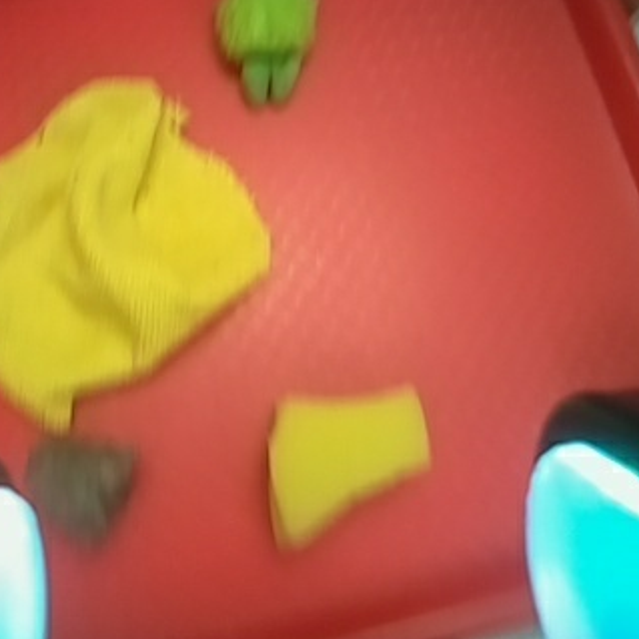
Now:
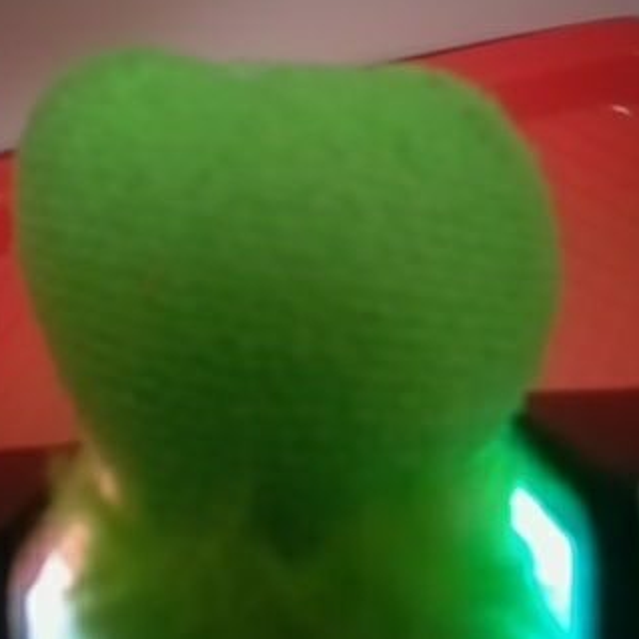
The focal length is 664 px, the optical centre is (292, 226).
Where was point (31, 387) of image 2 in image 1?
[144, 42]
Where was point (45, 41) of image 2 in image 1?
out of view
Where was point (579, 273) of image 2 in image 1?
[457, 24]
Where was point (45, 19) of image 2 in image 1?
out of view
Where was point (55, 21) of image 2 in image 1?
out of view
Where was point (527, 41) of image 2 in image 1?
out of view
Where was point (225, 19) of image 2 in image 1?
out of view
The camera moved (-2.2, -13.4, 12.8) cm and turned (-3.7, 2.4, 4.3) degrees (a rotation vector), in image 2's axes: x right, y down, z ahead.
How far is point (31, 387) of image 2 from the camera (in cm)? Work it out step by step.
In image 1: (144, 42)
Lens distortion: small
With the camera's turn undone = (144, 42) rotated by (3.7, -2.4, -4.3) degrees = (96, 6)
Shift in y = 6 - 387 = -381 px
Pixels from centre = 6 - 226 = -220 px
Depth = (focal length × move down - pixels from centre × move ahead) / shift = (664 × (-13.4) - (-220) × 12.8) / (-381) = (-8897.6 - (-2816)) / (-381) = -6081.6 / (-381) = 16.0 cm
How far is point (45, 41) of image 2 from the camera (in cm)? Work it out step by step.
In image 1: out of view, so can't triangulate
Estimated depth ≈ 12.1 cm
